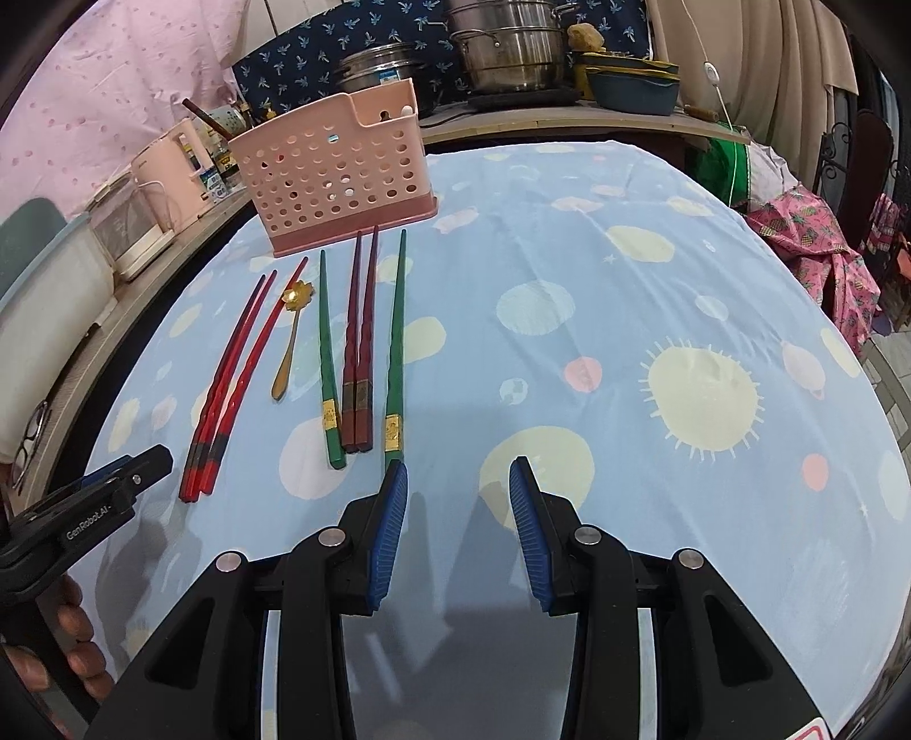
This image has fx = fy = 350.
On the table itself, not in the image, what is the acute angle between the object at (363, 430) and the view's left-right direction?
~82 degrees
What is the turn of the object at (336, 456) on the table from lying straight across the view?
~72 degrees
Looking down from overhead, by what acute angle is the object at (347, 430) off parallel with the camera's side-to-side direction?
~80 degrees
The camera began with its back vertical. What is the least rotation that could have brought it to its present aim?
~48 degrees
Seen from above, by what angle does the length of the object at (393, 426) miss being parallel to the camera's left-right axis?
~85 degrees
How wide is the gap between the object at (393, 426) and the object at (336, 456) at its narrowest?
~2.1 cm
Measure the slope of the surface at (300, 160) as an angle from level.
~88 degrees
